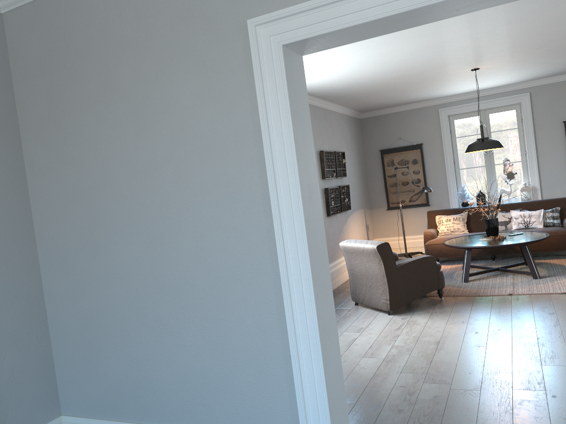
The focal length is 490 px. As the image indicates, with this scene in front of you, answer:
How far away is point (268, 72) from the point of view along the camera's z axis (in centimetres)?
207

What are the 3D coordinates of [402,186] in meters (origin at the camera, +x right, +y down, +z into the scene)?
(2.20, -0.41, 9.00)

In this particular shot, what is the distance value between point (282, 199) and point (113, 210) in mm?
975

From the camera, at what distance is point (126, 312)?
254 cm

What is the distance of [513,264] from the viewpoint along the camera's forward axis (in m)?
6.63

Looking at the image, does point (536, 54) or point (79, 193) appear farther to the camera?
point (536, 54)

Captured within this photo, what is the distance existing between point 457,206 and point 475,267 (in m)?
2.00

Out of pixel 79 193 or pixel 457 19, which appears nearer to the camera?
pixel 79 193

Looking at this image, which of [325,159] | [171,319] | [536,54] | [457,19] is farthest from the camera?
[325,159]

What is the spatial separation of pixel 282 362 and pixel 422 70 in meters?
4.90

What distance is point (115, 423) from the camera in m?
2.63

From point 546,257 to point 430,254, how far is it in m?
1.63

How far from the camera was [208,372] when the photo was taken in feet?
7.73

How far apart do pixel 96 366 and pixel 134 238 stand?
0.78 meters

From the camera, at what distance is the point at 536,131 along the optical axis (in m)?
8.05

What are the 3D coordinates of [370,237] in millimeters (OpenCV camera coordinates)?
(1623, 535, 9083)

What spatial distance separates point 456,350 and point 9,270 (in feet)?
10.8

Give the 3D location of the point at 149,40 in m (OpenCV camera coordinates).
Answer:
(-0.64, -0.80, 2.34)

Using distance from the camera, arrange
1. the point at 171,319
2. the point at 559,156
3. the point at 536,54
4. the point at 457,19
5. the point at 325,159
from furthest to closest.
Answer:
the point at 559,156, the point at 325,159, the point at 536,54, the point at 457,19, the point at 171,319

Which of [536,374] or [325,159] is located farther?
[325,159]

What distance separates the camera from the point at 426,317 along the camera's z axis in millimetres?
5025

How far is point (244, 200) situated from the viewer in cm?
219

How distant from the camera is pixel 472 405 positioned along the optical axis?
9.94 feet
